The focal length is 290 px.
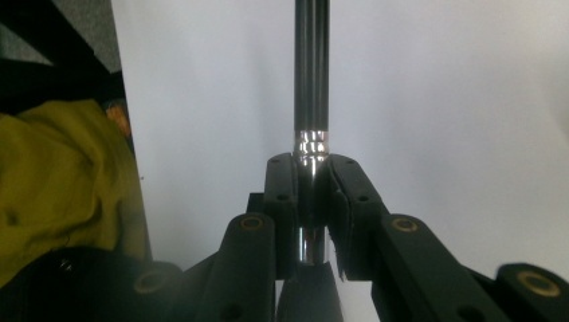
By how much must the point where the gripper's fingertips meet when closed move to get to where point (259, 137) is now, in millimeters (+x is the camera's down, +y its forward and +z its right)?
(-22, 89, -26)

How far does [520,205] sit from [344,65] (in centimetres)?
14.1

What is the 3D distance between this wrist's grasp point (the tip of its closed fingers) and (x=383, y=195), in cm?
9.2

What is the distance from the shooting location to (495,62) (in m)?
0.19

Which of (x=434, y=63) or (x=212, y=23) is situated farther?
(x=212, y=23)

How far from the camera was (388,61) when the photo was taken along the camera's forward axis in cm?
20.0

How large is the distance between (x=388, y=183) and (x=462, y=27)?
0.12 m

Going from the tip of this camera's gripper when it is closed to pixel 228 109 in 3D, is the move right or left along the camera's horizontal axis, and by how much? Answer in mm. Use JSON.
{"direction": "left", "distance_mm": 48}

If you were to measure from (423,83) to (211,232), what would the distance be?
0.569 feet

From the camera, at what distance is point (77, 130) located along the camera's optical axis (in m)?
0.30

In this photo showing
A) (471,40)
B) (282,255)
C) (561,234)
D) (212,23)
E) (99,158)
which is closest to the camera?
(282,255)

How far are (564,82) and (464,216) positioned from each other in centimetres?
10.8

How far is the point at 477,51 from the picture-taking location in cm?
19.5

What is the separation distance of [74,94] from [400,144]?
14.81 inches

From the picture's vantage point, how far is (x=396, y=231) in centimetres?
6.3

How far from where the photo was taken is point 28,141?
0.948 ft

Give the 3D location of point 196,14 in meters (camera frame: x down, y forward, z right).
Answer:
(-0.114, 0.226, -0.068)

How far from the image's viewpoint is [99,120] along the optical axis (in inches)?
12.64

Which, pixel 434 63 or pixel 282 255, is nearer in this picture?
pixel 282 255

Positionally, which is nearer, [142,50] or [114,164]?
[142,50]

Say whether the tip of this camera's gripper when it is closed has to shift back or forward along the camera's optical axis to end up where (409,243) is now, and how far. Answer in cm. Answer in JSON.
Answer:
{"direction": "back", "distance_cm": 5.3}

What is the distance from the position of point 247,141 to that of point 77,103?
0.825 feet

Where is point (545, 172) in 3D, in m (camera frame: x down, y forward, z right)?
(0.008, 0.176, 0.159)

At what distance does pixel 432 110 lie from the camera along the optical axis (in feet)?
0.63

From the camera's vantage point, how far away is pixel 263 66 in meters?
0.21

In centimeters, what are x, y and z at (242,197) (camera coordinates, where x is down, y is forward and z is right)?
(2.5, 19.6, -2.8)

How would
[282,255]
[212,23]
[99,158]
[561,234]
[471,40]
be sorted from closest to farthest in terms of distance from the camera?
[282,255] < [561,234] < [471,40] < [212,23] < [99,158]
